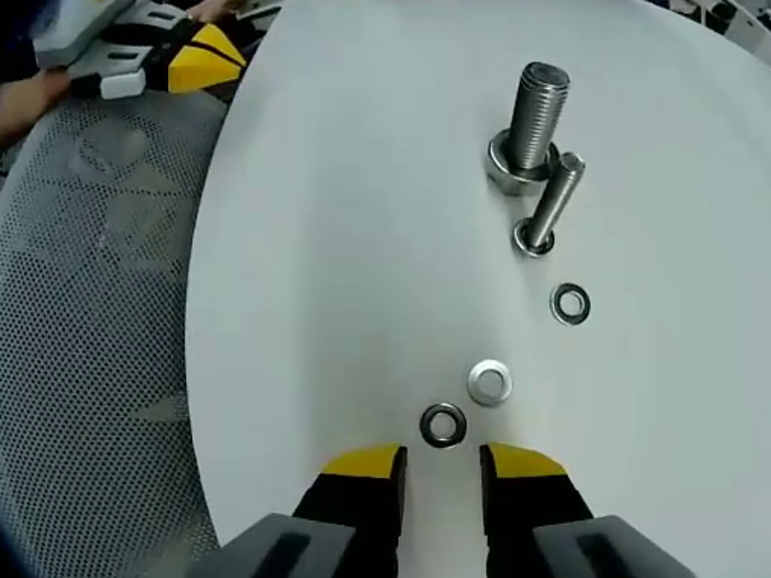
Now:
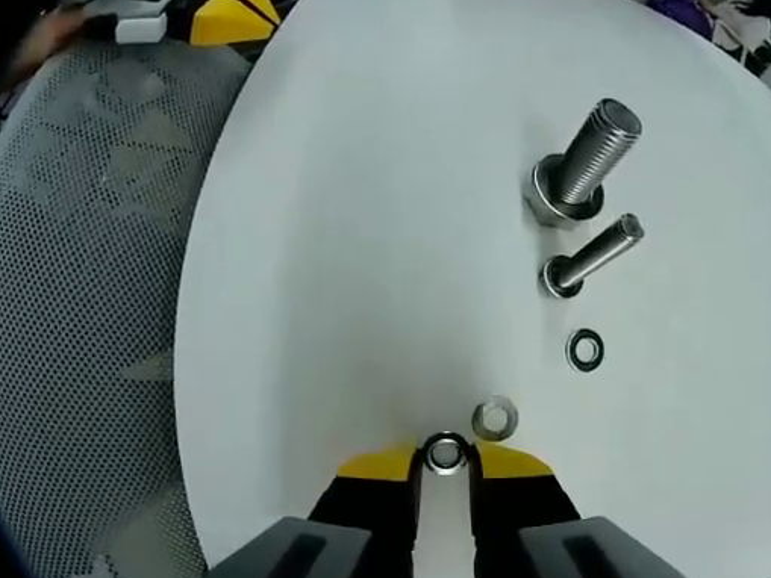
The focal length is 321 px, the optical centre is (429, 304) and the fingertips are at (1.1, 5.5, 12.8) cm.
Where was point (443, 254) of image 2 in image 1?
[418, 238]
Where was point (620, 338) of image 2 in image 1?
[603, 288]
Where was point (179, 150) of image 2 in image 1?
[170, 194]
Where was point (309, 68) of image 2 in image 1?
[281, 97]
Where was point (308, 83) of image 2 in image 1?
[281, 111]
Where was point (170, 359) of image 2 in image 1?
[184, 397]
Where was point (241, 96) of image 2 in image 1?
[222, 132]
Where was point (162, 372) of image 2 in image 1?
[178, 412]
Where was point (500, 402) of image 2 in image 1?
[492, 365]
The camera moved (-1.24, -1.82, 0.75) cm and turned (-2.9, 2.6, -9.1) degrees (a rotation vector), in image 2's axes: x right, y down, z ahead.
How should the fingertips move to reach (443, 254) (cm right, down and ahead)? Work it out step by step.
Match in image 1: (418, 238)
Lens distortion: small
Without the rotation = (418, 238) rotated by (2.9, -2.6, 9.1) degrees = (415, 219)
Disparity in y = 219 - 254 = -35 px
Pixels from centre = 219 - 304 = -85 px
Depth = (focal length · move down - pixels from centre · move ahead) / disparity = (321 · (-1.82) - (-85) · 0.75) / (-35) = (-584.22 - (-63.75)) / (-35) = -520.47 / (-35) = 14.9 cm
Right of the camera = (x - centre x) · depth / focal length = (443 - 429) · 14.9 / 321 = 0.6 cm
Down from the camera = (y - centre y) · depth / focal length = (254 - 304) · 14.9 / 321 = -2.3 cm
From the fingertips = (right, down, depth) - fingertips = (0.6, -2.3, 14.9) - (1.1, 5.5, 12.8) = (-0.5, -7.8, 2.1) cm
Would closing now pinch that exact spot? no
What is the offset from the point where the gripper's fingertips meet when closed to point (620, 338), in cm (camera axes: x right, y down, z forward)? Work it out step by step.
Match in image 1: (603, 288)
Lens distortion: too large to triangulate
Depth ≈ 13.5 cm
Right of the camera ≈ 9.2 cm
Down from the camera ≈ 1.6 cm
From the fingertips = (right, down, depth) - fingertips = (9.2, 1.6, 13.5) - (1.1, 5.5, 12.8) = (8.1, -3.9, 0.7) cm
Would closing now pinch that exact spot? no
